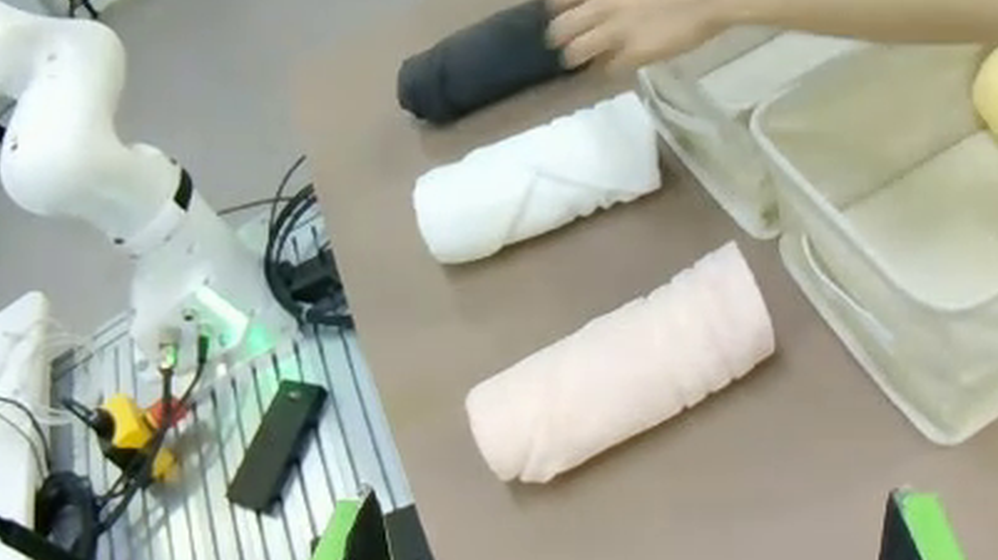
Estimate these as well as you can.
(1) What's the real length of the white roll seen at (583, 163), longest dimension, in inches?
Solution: Around 8.2 inches long.
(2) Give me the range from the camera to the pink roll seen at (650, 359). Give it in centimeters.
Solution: About 59.1 centimeters from the camera.
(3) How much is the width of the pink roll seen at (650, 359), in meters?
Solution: Just about 0.081 meters.
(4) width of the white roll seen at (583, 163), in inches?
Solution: Around 3.3 inches across.
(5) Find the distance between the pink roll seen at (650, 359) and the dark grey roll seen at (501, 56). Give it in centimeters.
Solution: About 41.5 centimeters, straight-line.
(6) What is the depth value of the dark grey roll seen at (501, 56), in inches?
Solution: I'd say 34.5 inches.
